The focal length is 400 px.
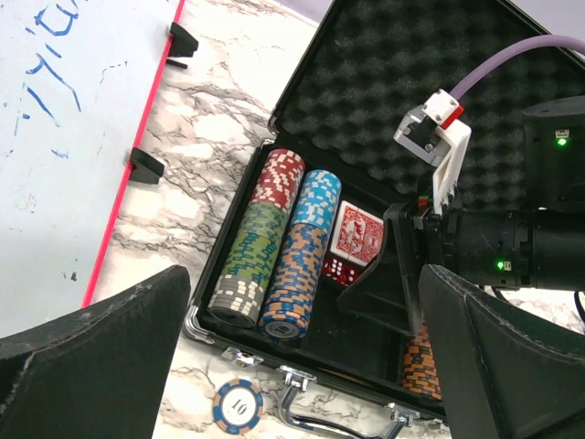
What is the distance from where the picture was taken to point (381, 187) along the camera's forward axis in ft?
1.417

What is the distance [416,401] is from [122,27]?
15.89 inches

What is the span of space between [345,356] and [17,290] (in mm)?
255

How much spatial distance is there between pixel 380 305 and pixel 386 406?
9.4cm

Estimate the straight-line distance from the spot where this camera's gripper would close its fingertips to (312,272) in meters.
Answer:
0.193

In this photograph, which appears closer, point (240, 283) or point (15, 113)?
point (15, 113)

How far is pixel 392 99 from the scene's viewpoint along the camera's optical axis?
36.7 cm

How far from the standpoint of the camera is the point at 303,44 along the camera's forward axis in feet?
1.819

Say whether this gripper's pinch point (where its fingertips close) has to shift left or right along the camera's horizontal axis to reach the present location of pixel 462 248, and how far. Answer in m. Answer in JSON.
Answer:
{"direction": "right", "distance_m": 0.109}

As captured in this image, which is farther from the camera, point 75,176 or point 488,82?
point 488,82

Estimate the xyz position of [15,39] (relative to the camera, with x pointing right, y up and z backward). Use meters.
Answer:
(-0.165, 0.108, -0.250)

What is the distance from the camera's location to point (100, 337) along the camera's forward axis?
91 millimetres

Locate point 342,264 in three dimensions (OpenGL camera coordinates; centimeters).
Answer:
(4.9, -4.4, -38.3)

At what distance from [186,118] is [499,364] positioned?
39.3 cm

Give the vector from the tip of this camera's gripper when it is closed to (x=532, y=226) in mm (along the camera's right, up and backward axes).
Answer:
(146, 16, -87)

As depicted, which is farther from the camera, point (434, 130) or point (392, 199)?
point (392, 199)

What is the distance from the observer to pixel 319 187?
0.388 m

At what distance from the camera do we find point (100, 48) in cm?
31.6

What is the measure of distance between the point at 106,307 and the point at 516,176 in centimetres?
41.7

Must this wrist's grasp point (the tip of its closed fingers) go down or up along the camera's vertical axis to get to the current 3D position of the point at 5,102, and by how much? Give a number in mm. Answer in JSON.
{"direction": "up", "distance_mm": 88}

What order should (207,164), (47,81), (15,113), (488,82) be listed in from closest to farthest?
(15,113) < (47,81) < (488,82) < (207,164)

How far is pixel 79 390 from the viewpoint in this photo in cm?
8.3

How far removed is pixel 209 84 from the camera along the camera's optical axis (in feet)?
1.481

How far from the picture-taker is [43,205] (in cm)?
26.1

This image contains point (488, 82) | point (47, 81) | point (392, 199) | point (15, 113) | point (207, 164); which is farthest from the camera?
point (392, 199)

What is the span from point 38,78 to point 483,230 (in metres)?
0.303

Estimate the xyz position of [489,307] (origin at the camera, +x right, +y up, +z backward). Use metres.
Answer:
(0.050, -0.022, -0.095)
